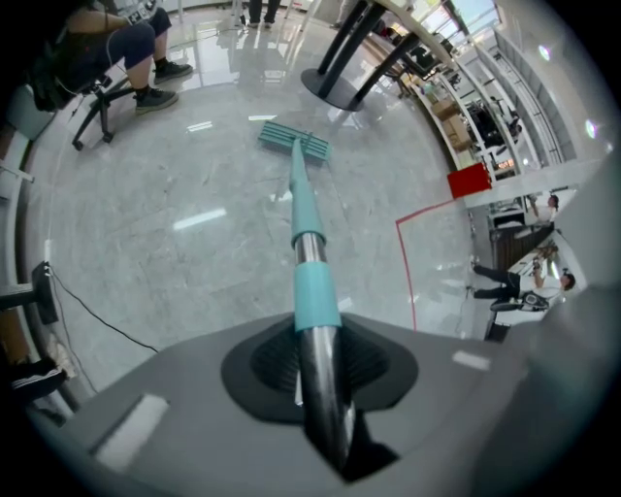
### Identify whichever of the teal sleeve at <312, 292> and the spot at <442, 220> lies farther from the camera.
the spot at <442, 220>

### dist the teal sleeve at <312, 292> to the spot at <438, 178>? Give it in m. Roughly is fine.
about 2.04m

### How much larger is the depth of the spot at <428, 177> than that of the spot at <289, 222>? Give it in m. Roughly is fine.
about 0.54m

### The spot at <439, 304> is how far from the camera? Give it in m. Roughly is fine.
about 1.10m

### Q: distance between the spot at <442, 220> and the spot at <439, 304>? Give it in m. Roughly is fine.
about 0.84m

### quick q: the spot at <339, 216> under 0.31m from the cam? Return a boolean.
false

